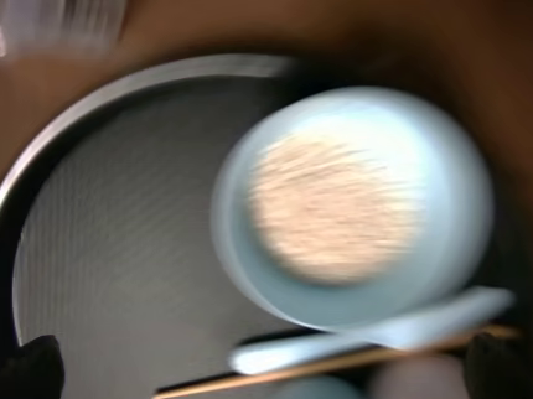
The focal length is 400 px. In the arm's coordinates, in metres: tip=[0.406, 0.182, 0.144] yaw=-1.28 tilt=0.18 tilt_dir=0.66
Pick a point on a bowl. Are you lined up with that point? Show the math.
Bowl: at (382, 112)
Going straight down, the gripper lands at: (281, 220)
Error right in the picture ~ 0.050 m
Error up in the picture ~ 0.060 m
Picture right, in the arm's axes = (cos(yaw), sin(yaw)) = (cos(-1.28), sin(-1.28)) = (0.287, -0.958)
Picture up, in the arm's axes = (-sin(yaw), cos(yaw)) = (0.958, 0.287)
Move = error right * picture right + error up * picture up = 0.050 * (0.287, -0.958) + 0.060 * (0.958, 0.287) = (0.072, -0.031) m
Target = tip + move = (0.406, 0.182) + (0.072, -0.031) = (0.478, 0.151) m
Distance to move = sqrt(0.072**2 + (-0.031)**2) = 0.078 m
Lined up (within 0.02 m)? 0.078 >= 0.02, so no
